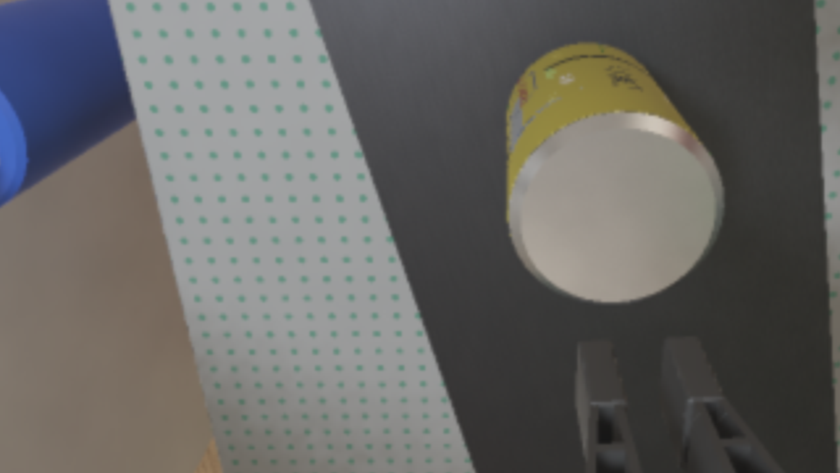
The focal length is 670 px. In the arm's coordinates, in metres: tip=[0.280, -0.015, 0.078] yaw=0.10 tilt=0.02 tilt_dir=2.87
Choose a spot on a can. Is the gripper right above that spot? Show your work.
Can: pixel (605, 180)
Spot straight below the gripper: (584, 181)
Error right in the image ~ 0.007 m
Error up in the image ~ 0.000 m
Image right, in the arm's axes = (cos(yaw), sin(yaw)) = (cos(0.10), sin(0.10)) = (0.995, 0.100)
Image up, in the arm's axes = (-sin(yaw), cos(yaw)) = (-0.100, 0.995)
Move = error right * image right + error up * image up = 0.007 * (0.995, 0.100) + 0.000 * (-0.100, 0.995) = (0.007, 0.001) m
Target = tip + move = (0.280, -0.015) + (0.007, 0.001) = (0.287, -0.014) m
Length of the move = sqrt(0.007**2 + 0.001**2) = 0.007 m
Lined up (within 0.02 m)? 0.007 < 0.02, so yes
